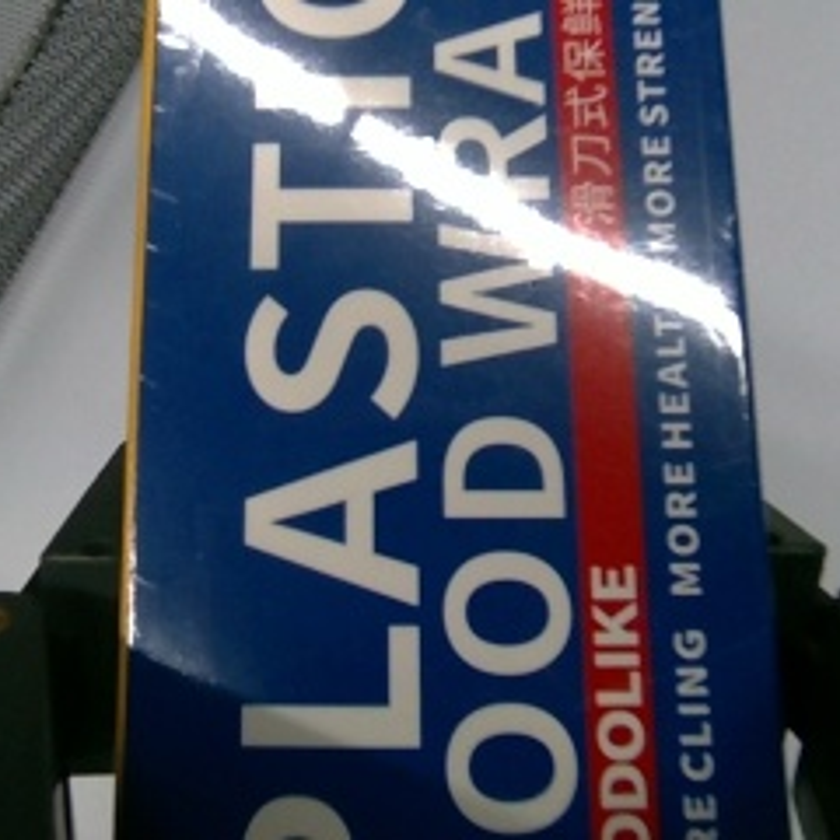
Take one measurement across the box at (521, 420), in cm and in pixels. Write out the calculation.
Actual size ≈ 5.7 cm
Edge pixels: (131, 420), (754, 420)
Size in pixels = 754 - 131 = 623 px
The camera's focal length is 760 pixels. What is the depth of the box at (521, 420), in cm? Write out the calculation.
Distance = focal length · actual size / size in pixels = 760 · 5.7 / 623 = 7.0 cm
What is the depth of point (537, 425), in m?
0.069
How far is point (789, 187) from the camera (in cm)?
24.8
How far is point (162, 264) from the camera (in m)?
0.074
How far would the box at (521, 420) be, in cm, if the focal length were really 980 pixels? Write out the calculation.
Distance = focal length · actual size / size in pixels = 980 · 5.7 / 623 = 9.0 cm
